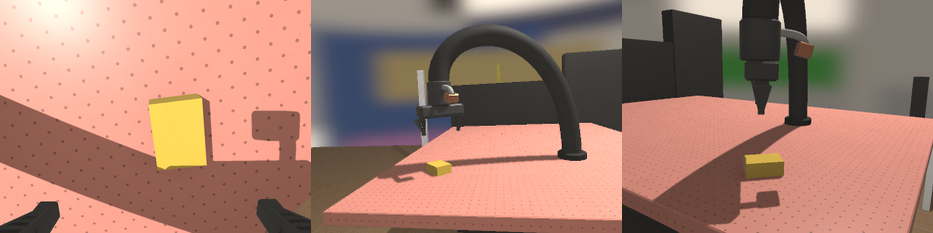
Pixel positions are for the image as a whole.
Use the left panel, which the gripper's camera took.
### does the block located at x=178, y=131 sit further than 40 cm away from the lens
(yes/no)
no

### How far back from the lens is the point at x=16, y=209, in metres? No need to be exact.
It's 0.24 m away.

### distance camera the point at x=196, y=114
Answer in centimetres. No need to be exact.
Around 18 cm.

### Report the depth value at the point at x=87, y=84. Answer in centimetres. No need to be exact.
Its depth is about 20 cm.

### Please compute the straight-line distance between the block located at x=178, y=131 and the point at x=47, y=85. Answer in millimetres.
It comes to 138 mm.

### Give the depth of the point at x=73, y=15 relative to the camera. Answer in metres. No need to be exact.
It's 0.19 m away.

